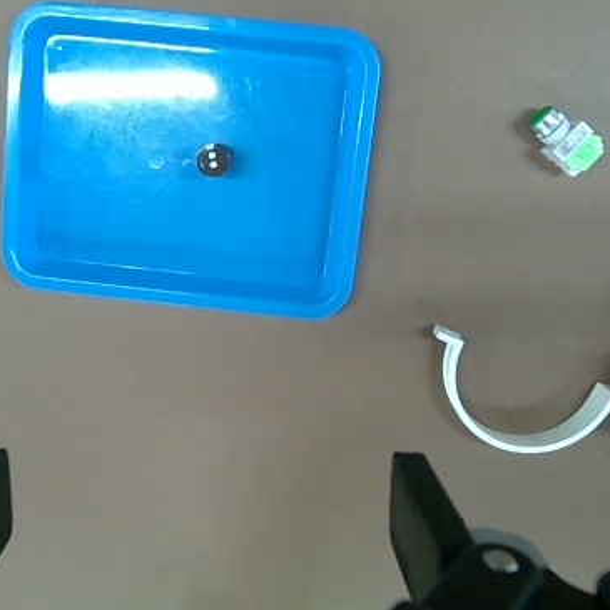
will need to grip the blue tray at pixel [122, 94], how wide is it Answer: Approximately 33.1 centimeters
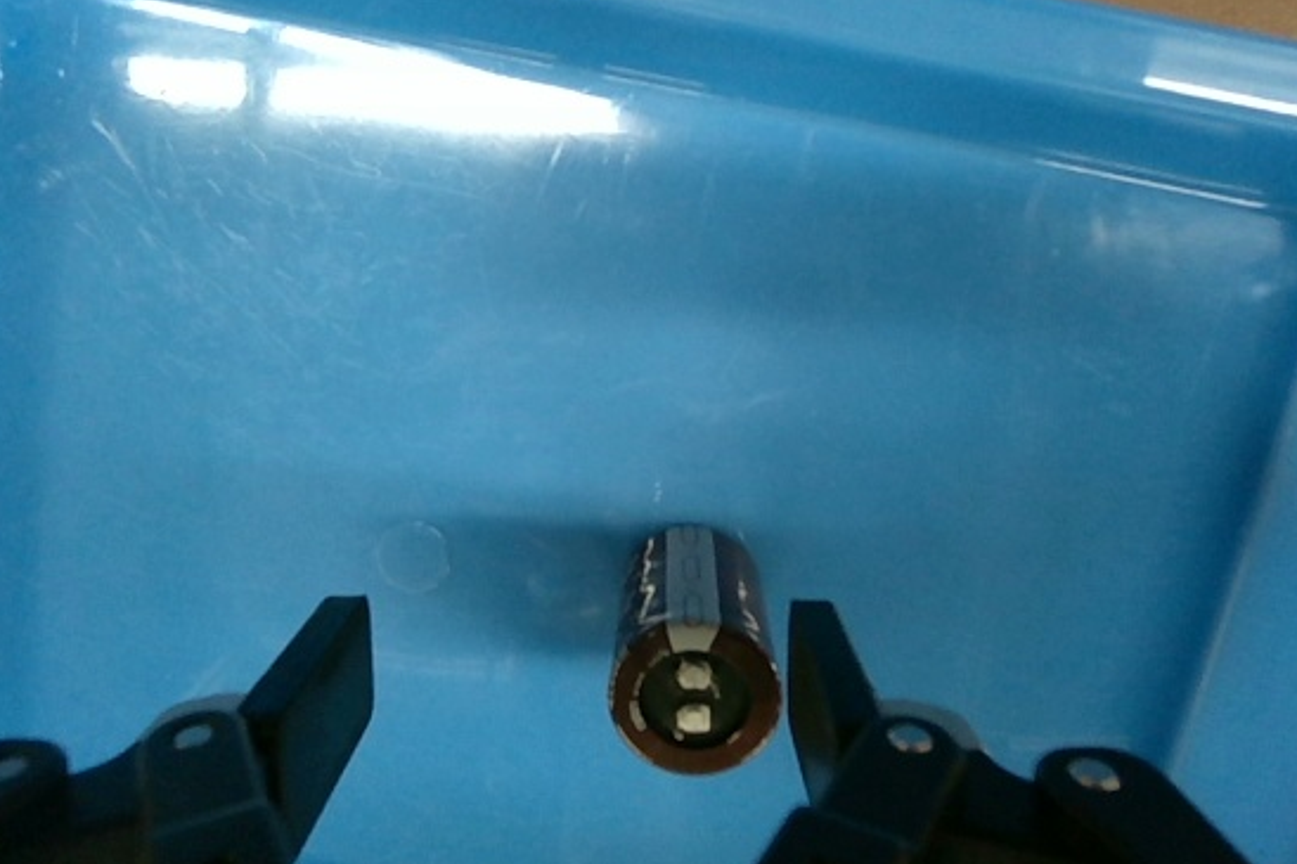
will need to grip the capacitor at pixel [692, 692], how wide is it Answer: Approximately 2.5 centimeters
